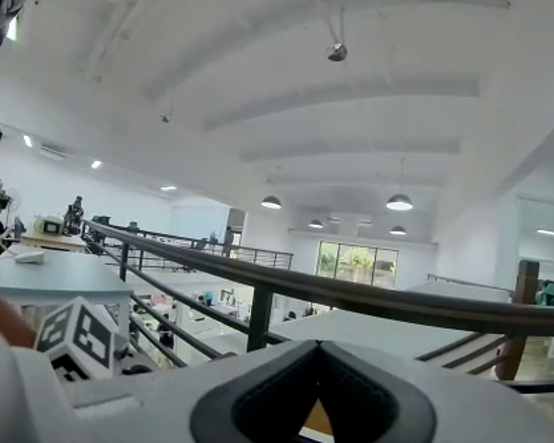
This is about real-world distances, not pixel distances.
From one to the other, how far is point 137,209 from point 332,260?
6133 millimetres

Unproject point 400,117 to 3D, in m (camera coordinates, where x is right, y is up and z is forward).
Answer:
(2.055, 1.885, 2.910)

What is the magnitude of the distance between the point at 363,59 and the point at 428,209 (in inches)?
184.65

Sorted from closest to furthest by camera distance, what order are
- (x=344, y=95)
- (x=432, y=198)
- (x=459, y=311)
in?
1. (x=459, y=311)
2. (x=344, y=95)
3. (x=432, y=198)

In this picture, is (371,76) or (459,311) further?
(371,76)

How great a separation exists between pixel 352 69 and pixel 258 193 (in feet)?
13.694

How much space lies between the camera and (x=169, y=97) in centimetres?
356.3

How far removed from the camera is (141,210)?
5.874 metres

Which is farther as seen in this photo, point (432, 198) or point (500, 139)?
point (432, 198)

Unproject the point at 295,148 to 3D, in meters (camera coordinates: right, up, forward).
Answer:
(0.406, 1.761, 4.748)

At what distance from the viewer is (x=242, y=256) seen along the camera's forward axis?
5855mm

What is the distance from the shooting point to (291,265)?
6187 mm

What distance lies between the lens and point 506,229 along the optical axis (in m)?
1.661

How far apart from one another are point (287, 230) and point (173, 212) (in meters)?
3.699

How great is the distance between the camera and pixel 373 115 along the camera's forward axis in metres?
3.093

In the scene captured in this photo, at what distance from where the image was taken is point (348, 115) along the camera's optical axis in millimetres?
3303

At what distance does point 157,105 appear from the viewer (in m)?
3.801

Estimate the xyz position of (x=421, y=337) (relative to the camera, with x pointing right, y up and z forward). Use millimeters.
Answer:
(1288, -1062, 1347)

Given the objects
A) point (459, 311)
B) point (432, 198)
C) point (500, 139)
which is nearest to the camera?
point (459, 311)

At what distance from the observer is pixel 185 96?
3.687 metres

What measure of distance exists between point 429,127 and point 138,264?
21.179 ft

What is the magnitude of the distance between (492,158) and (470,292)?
179.9cm
